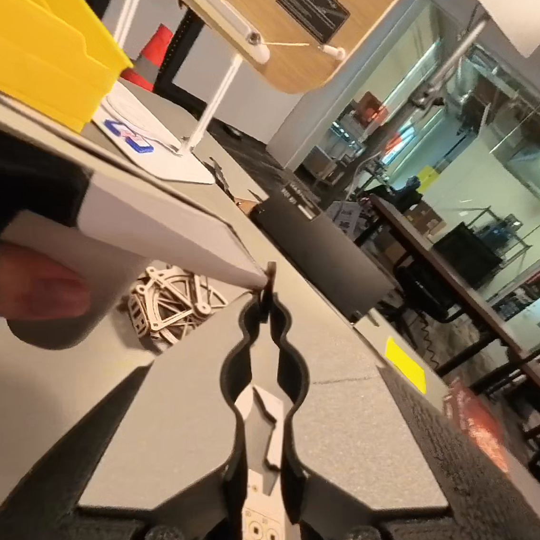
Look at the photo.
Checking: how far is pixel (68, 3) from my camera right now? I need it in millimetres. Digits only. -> 332
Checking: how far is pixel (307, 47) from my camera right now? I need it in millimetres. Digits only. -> 442
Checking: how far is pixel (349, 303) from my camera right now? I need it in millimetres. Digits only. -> 608
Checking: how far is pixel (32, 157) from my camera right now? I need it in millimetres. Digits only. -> 86
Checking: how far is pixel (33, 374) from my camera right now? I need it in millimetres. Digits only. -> 172
